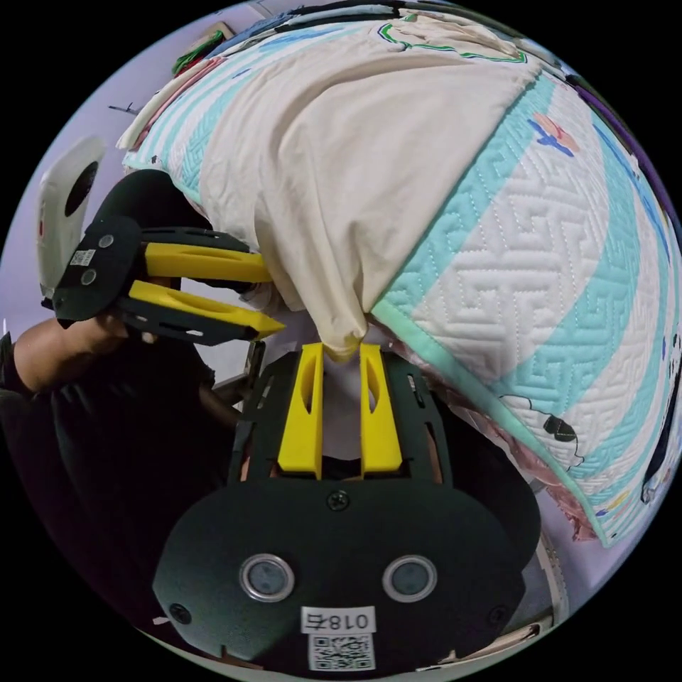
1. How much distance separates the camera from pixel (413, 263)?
113 mm
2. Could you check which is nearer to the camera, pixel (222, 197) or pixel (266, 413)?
Pixel (266, 413)
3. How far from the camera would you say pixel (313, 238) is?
123 mm
